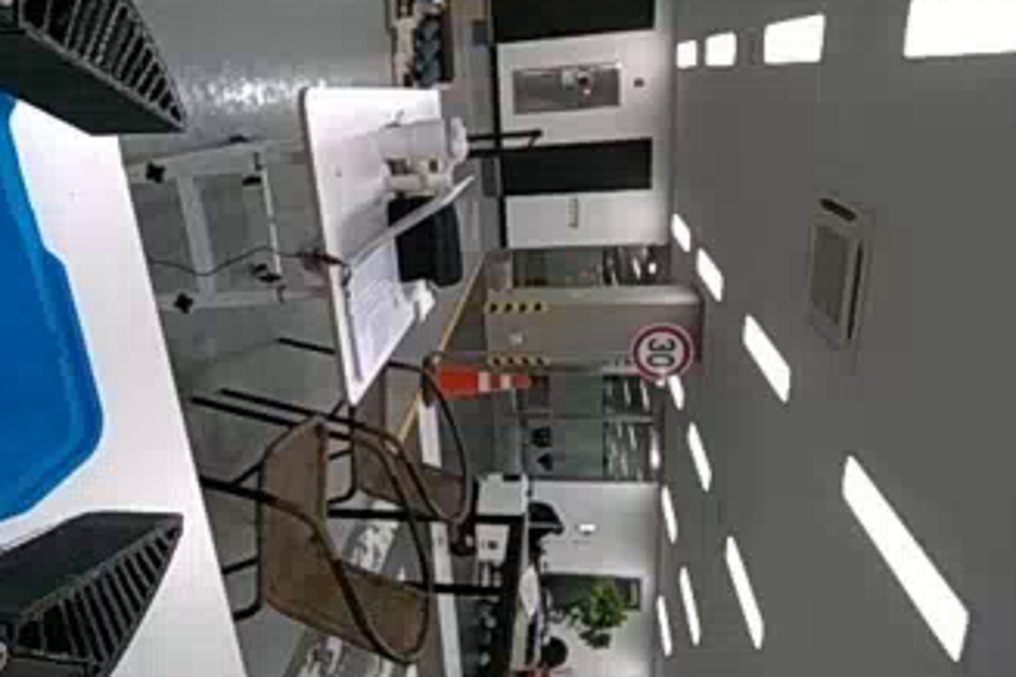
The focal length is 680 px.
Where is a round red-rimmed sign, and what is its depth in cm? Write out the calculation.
Pixel: (663, 343)
Edges: (632, 352), (694, 352)
Span in pixels = 694 - 632 = 62 px
True span ≈ 46.4 cm
Depth = focal length × true span / span in pixels = 680 × 46.4 / 62 = 508.9 cm
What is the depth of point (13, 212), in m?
0.363
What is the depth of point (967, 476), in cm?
283.3
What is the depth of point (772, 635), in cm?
555.7
